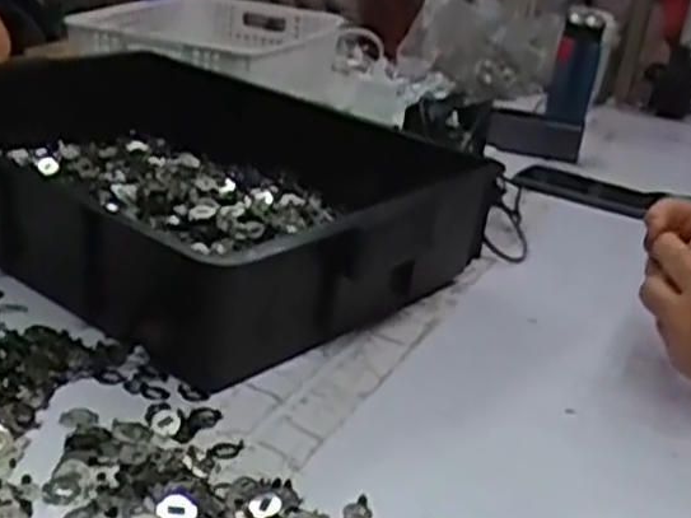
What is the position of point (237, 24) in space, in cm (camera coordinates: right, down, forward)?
(-16.4, -35.4, 140.2)

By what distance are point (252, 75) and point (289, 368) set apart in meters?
0.46

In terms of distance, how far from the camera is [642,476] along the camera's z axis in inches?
22.99

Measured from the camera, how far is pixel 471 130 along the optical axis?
3.243ft

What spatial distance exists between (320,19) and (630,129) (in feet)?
2.40

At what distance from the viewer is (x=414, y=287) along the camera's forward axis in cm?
76.1

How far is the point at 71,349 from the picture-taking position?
2.067ft

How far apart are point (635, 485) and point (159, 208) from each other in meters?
0.43

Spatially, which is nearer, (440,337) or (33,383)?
(33,383)

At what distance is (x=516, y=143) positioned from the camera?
1.35 m

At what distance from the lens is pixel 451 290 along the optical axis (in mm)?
821

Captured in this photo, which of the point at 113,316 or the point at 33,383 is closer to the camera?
the point at 33,383

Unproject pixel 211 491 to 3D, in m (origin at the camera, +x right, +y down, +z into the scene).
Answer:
(-0.074, 0.129, 0.514)

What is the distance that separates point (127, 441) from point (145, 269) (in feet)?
0.38

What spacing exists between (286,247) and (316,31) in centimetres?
83.9

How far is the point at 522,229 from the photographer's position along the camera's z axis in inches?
38.64

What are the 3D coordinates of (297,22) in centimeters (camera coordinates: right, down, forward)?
(-7.3, -35.5, 139.6)

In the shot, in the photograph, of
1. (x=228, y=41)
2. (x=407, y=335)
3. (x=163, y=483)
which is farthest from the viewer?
(x=228, y=41)

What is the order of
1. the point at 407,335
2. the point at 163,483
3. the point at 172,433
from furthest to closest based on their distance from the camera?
the point at 407,335 > the point at 172,433 > the point at 163,483

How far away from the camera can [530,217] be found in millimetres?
1014

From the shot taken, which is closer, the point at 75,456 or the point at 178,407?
the point at 75,456

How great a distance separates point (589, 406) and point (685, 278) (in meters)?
0.11

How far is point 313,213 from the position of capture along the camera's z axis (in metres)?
0.80
